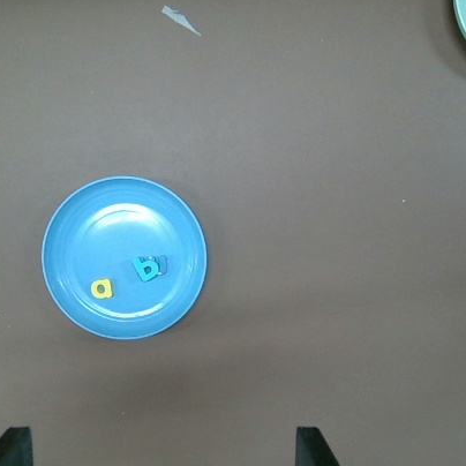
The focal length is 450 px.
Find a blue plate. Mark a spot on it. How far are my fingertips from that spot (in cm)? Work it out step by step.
Where the fingertips would meet: at (165, 437), depth ≈ 16.4 cm
Blue plate: at (121, 217), depth ≈ 54.8 cm
Forward = object depth - fingertip depth = 54.8 - 16.4 = 38.4 cm
Right of the fingertips ≈ -7.8 cm
Down from the fingertips ≈ -12.4 cm
Distance = √(forward² + right² + down²) = √(38.4² + (-7.8)² + (-12.4)²) = 41.1 cm
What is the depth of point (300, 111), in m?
0.552
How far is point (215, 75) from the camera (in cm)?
54.3
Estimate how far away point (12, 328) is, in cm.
56.5
